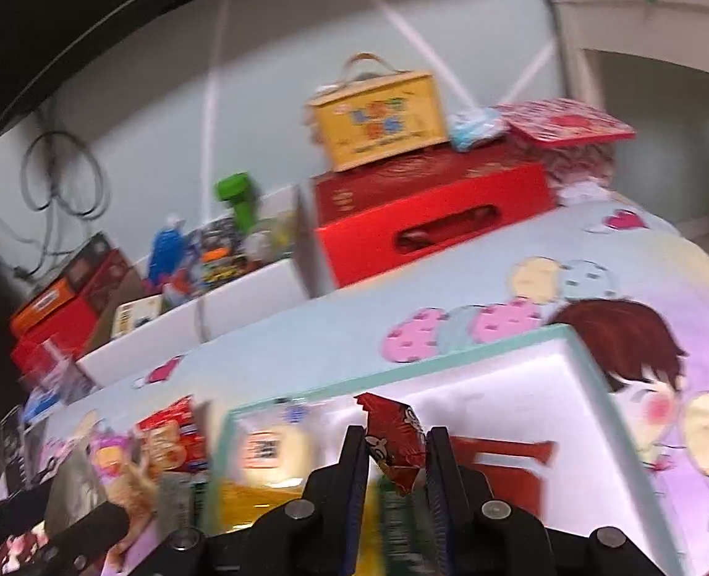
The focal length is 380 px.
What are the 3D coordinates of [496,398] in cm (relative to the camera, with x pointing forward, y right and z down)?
(25.8, 10.4, 8.0)

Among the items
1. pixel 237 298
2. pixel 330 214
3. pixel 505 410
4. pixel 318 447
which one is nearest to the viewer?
pixel 505 410

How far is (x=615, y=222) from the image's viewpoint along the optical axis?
358 millimetres

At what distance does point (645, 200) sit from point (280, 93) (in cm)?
96.5

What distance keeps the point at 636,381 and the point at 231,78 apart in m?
0.740

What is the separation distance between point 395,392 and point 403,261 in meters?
0.246

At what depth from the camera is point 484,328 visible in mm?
320

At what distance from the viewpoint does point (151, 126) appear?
62.4cm

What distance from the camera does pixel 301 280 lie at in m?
0.486

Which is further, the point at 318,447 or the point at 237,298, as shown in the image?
the point at 237,298

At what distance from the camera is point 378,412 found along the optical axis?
118 mm

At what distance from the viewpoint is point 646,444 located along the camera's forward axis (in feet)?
0.576

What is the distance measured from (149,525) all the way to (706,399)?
47.0 centimetres

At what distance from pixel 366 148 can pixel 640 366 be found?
0.522 m

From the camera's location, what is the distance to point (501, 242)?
1.339 feet

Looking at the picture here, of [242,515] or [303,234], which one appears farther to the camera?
[303,234]

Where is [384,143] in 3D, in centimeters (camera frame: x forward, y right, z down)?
(60.6, 4.6, -24.4)

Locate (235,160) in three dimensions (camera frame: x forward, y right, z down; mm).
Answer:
(691, -235, -253)

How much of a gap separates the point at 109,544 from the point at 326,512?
0.412 ft

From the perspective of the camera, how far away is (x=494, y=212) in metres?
0.493

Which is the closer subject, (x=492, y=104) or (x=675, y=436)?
(x=675, y=436)

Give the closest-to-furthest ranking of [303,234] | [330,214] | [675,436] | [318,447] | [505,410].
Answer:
1. [675,436]
2. [505,410]
3. [318,447]
4. [330,214]
5. [303,234]

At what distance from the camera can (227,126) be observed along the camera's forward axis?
2.141ft
